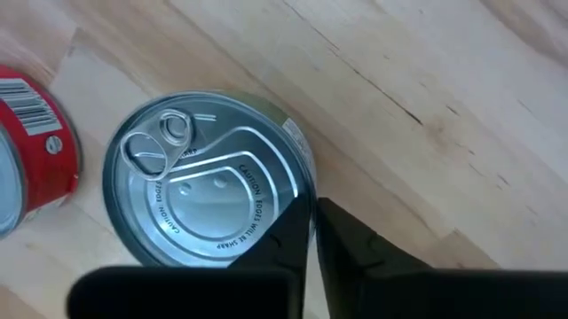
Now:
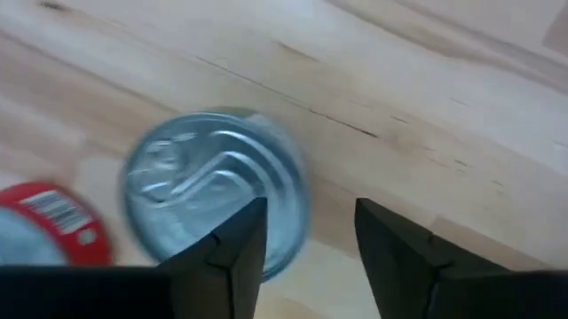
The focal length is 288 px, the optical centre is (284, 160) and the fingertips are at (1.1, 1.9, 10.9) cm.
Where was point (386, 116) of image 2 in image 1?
[440, 103]
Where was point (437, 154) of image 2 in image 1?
[477, 160]
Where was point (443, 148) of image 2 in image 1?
[485, 154]
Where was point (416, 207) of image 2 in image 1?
[436, 213]
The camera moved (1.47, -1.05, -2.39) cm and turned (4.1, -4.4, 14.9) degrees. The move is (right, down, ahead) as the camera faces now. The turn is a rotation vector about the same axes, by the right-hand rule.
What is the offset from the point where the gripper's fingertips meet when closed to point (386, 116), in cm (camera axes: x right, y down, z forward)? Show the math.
Match in image 1: (440, 103)
Lens distortion: small
Without the rotation = (440, 103) rotated by (-4.1, 4.4, -14.9) degrees = (449, 80)
Disparity in x = 449 - 386 = 63 px
Pixels from centre = 449 - 284 = 165 px
Depth = (focal length × move right - pixels from centre × move ahead) / disparity = (288 × 1.47 - 165 × (-2.39)) / 63 = (423.36 - (-394.35)) / 63 = 817.71 / 63 = 13.0 cm
Right of the camera = (x - centre x) × depth / focal length = (386 - 284) × 13.0 / 288 = 4.6 cm
Down from the camera = (y - centre y) × depth / focal length = (116 - 160) × 13.0 / 288 = -2.0 cm
Offset = (right, down, depth) - fingertips = (4.6, -2.0, 13.0) - (1.1, 1.9, 10.9) = (3.5, -3.9, 2.1) cm
Between the fingers? no
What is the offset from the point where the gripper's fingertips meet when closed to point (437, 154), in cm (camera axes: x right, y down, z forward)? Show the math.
Match in image 1: (477, 160)
Lens distortion: small
Without the rotation = (477, 160) rotated by (-4.1, 4.4, -14.9) degrees = (506, 126)
Disparity in x = 506 - 437 = 69 px
Pixels from centre = 506 - 284 = 222 px
Depth = (focal length × move right - pixels from centre × move ahead) / disparity = (288 × 1.47 - 222 × (-2.39)) / 69 = (423.36 - (-530.58)) / 69 = 953.94 / 69 = 13.8 cm
Right of the camera = (x - centre x) × depth / focal length = (437 - 284) × 13.8 / 288 = 7.3 cm
Down from the camera = (y - centre y) × depth / focal length = (154 - 160) × 13.8 / 288 = -0.3 cm
Offset = (right, down, depth) - fingertips = (7.3, -0.3, 13.8) - (1.1, 1.9, 10.9) = (6.2, -2.2, 2.9) cm
Between the fingers? no
